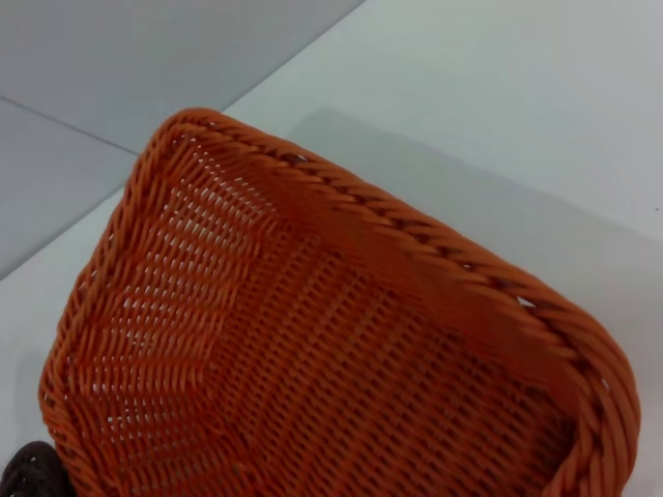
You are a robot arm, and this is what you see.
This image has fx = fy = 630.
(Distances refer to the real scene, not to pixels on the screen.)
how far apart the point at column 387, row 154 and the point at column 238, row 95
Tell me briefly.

Close to 0.140 m.

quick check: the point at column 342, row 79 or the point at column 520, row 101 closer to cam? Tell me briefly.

The point at column 520, row 101, I think.

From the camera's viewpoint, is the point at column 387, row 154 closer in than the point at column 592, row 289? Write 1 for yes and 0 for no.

0

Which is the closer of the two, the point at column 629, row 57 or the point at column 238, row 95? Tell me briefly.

The point at column 629, row 57 is closest.

